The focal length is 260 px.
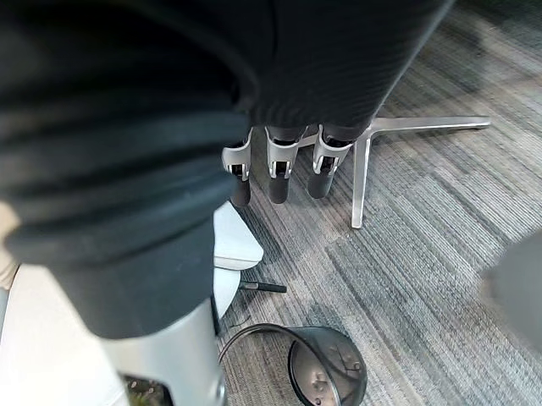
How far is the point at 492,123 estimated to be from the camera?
1.793 ft

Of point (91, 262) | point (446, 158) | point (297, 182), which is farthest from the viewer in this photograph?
point (297, 182)

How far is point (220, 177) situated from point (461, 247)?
0.62 meters

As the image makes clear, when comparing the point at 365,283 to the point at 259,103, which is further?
the point at 365,283

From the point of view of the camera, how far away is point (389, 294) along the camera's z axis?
565mm

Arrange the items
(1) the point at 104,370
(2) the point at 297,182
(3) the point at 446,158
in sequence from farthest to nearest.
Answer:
(2) the point at 297,182 → (3) the point at 446,158 → (1) the point at 104,370

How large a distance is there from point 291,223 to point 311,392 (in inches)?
16.25

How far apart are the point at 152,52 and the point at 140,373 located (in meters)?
0.07

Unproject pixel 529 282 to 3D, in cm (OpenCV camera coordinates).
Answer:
(45.8, 11.9, 43.1)

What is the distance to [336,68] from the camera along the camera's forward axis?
0.201 ft

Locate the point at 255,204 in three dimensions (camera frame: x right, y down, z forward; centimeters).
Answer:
(-2.5, -3.1, 84.9)

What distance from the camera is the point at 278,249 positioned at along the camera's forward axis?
759 mm

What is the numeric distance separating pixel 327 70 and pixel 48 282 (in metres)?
0.73

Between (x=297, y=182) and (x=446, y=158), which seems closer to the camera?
(x=446, y=158)

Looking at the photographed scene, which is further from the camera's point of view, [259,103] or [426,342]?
[426,342]

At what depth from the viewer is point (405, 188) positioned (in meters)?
0.60

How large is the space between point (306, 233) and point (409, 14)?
0.68 meters

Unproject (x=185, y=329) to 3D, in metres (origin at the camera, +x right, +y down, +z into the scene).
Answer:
(-0.019, 0.028, 0.063)

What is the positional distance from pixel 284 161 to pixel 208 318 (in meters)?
0.10

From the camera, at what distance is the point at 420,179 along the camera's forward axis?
23.31 inches

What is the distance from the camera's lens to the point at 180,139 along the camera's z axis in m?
0.05

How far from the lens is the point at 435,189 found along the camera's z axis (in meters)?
0.57

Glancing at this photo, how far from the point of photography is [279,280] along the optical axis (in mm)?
736
